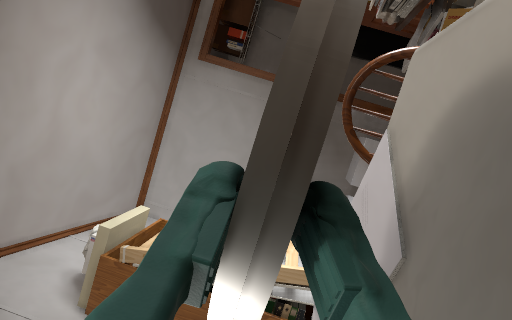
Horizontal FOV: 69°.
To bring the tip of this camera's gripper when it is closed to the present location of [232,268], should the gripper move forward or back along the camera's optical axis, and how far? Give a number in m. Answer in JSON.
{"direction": "back", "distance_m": 0.021}

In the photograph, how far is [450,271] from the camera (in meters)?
0.210

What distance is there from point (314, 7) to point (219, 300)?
85mm

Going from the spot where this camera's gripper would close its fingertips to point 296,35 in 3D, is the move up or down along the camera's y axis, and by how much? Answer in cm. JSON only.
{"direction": "up", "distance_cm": 4.4}

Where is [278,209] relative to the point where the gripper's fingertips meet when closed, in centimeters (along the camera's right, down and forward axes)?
(0.2, -0.1, -2.8)

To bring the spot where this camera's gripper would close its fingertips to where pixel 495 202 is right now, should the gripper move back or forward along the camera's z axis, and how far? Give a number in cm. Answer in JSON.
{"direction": "forward", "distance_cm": 6.6}

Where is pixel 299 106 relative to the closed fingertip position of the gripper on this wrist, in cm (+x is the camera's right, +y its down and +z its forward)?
(0.6, -2.6, -3.3)

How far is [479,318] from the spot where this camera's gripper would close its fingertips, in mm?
126

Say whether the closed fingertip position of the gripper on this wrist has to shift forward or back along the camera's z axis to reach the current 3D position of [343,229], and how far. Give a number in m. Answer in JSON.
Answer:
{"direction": "back", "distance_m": 0.018}

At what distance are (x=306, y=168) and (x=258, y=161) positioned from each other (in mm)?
12

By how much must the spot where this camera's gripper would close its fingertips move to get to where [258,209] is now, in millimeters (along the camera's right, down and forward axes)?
(-3, -1, -29)

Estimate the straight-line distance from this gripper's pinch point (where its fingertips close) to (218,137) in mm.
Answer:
3283

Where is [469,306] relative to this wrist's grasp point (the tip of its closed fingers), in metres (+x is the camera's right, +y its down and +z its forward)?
(0.100, 0.058, 0.060)

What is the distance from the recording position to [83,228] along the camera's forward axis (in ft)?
9.172

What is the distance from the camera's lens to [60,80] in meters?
2.188

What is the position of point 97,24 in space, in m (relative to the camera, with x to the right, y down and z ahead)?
(-0.986, -0.843, 2.321)

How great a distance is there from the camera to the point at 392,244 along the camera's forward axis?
30.5 cm

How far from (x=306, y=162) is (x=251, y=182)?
0.014 m

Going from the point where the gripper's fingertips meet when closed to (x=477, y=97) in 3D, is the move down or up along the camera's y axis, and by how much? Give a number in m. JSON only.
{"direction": "up", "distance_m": 0.054}

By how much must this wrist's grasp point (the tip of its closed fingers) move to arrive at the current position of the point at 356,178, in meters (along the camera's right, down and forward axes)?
(0.770, 0.129, 2.753)
